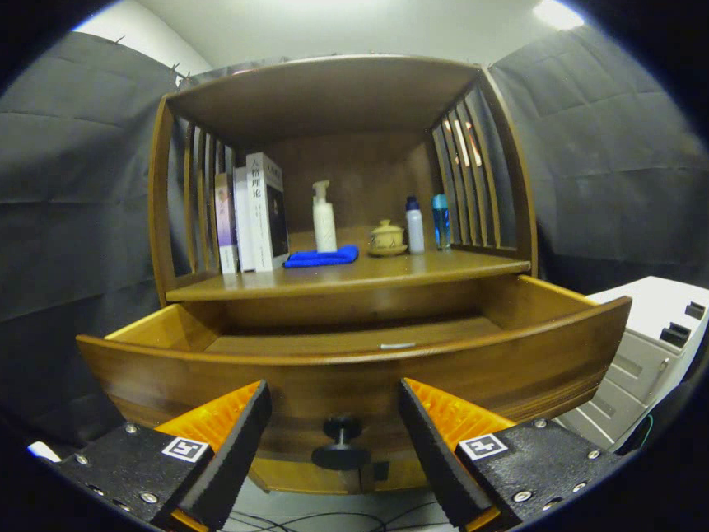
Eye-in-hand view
From where the picture was taken, the open drawer @ (341, 338) is about 42.2 centimeters away.
The actual distance between the open drawer @ (341, 338) and the spot at pixel (540, 169) is close to 112.1 centimeters.
The estimated depth of the spot at pixel (299, 179) from the camera is 63.8 centimeters.
The distance from the camera to the spot at pixel (356, 166) is 63.9 centimeters.
How much farther the spot at pixel (540, 169) is than the spot at pixel (283, 344) from the camera: 46.4 centimeters.
Between the spot at pixel (146, 172) and the spot at pixel (275, 189), the nearer to the camera turns out to be the spot at pixel (275, 189).
Straight-line distance, the spot at pixel (302, 281) to the spot at pixel (299, 179): 39.9 centimeters.
